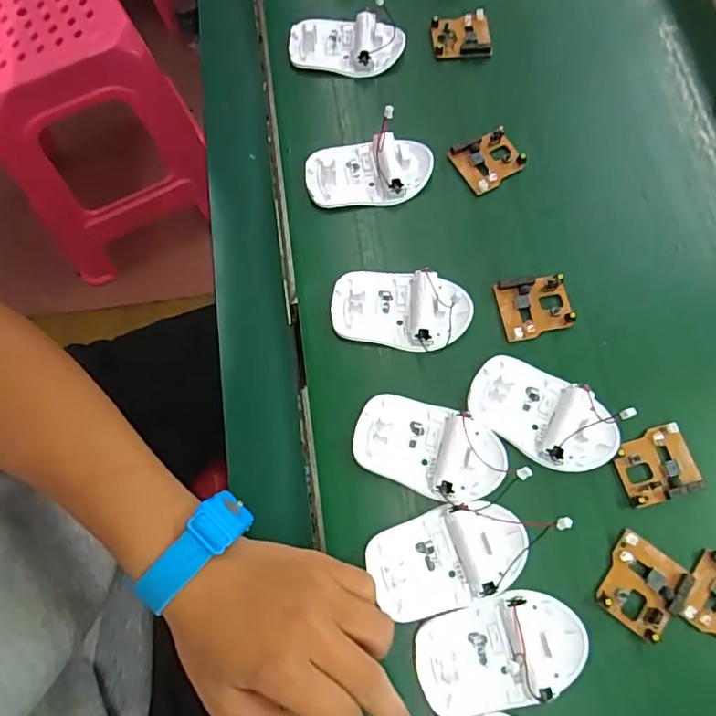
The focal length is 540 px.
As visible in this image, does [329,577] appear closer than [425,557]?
Yes

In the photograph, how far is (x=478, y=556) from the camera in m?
0.32

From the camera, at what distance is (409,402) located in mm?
368

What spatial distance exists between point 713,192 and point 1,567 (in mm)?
567

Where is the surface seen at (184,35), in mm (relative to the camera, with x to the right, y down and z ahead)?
(-479, -894, 1501)

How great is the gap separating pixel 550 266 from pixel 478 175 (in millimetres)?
94

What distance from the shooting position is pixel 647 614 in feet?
1.05

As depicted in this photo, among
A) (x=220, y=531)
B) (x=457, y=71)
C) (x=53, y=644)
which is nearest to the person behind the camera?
(x=220, y=531)

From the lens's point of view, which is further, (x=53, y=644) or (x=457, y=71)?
(x=457, y=71)

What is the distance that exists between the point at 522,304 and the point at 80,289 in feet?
4.10

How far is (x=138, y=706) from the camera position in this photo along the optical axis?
0.42 meters

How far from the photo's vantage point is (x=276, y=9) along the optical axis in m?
0.49

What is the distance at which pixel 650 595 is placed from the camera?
32.7 cm

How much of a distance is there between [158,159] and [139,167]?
0.07 m

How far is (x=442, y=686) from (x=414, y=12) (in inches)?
20.94

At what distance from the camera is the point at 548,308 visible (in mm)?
390

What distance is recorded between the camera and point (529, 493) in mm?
351

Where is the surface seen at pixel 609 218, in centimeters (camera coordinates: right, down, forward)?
(19.6, -10.8, 42.2)

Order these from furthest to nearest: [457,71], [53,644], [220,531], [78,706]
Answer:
[457,71]
[78,706]
[53,644]
[220,531]

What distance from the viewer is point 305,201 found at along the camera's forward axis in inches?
16.67

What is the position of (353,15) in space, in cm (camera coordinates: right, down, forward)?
(-0.4, -30.6, 48.4)

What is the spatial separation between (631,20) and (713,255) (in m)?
0.22
